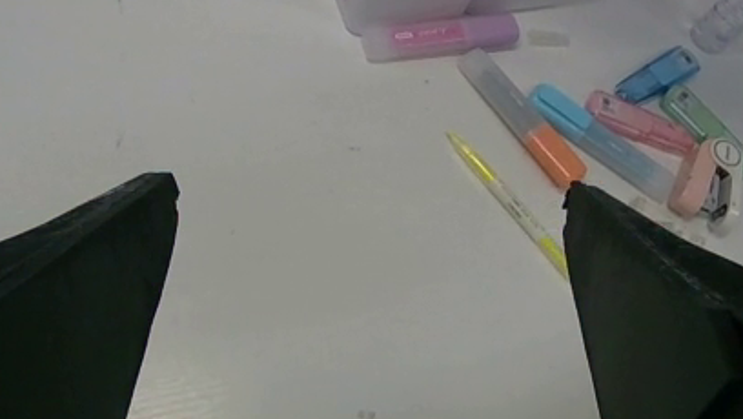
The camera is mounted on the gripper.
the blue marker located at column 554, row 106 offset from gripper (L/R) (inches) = right by 5
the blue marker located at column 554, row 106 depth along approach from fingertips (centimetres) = 24
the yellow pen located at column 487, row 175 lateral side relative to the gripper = right
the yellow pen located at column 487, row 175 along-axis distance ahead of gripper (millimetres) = 187
